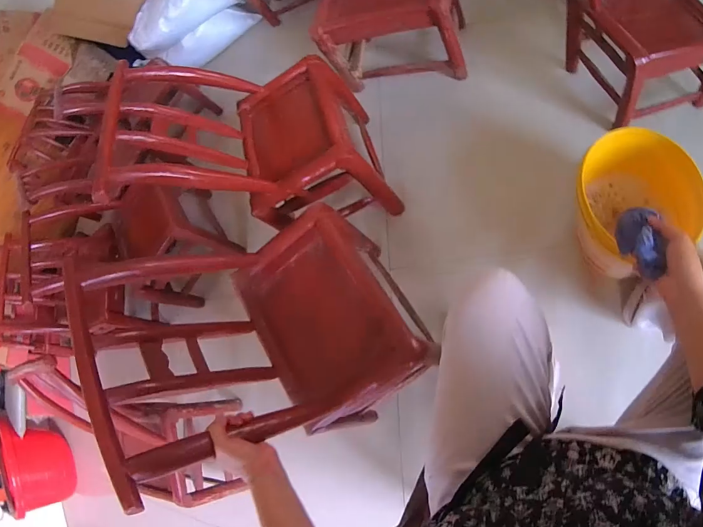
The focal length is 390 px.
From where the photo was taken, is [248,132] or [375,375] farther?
[248,132]

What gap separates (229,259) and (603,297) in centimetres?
82.6

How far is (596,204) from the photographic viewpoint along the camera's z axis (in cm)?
70.5

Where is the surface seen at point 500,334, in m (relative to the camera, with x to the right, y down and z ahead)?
(0.176, 0.084, 0.428)

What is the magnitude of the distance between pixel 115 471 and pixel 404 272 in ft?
2.499

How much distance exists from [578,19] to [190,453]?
3.767 ft

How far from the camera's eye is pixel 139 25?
1.370 m

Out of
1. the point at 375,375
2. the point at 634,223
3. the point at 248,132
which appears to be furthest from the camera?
the point at 248,132

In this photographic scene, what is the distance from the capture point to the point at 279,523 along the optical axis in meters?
0.380

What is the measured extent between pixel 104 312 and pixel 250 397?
0.567 metres

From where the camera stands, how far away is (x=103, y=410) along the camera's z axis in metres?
0.406

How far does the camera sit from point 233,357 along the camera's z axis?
3.598ft

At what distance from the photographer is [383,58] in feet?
3.752

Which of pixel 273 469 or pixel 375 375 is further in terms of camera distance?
pixel 375 375

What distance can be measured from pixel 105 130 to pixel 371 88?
2.802 feet

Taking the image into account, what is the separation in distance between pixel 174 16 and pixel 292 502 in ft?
5.973

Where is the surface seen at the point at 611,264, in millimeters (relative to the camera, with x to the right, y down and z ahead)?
(546, -9, 683)

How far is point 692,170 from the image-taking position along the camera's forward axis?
0.494 m

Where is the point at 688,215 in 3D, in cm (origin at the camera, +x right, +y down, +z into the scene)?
(69.2, -12.1, 56.9)

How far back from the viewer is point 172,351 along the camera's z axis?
21.66 inches

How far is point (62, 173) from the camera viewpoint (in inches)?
61.51

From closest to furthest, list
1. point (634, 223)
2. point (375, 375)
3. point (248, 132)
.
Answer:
point (634, 223) → point (375, 375) → point (248, 132)
